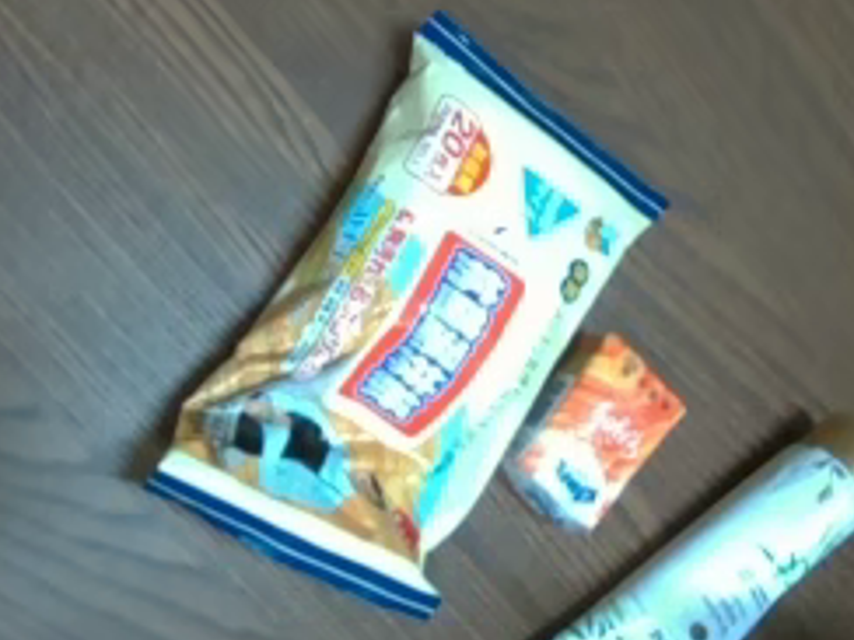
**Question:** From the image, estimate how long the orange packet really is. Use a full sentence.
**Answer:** Taking its longest dimension, the orange packet measures about 79 mm.

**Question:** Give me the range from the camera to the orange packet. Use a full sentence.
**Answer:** The orange packet appears at a camera distance of 497 mm.

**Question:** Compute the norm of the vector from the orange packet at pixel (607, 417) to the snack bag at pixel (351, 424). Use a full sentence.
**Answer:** Measured point to point, the orange packet at pixel (607, 417) and the snack bag at pixel (351, 424) are 115 mm apart.

